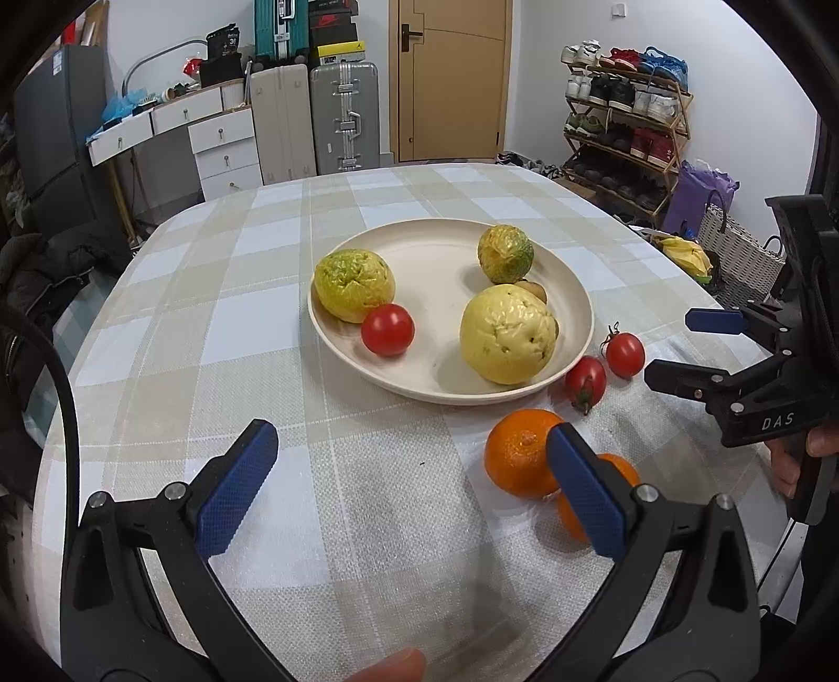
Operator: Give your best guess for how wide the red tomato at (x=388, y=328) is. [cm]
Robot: 4cm.
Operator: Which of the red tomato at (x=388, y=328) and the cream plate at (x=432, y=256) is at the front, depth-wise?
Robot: The red tomato.
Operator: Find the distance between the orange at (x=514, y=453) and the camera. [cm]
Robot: 14cm.
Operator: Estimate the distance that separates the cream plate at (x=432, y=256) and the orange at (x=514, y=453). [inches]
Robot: 9in.
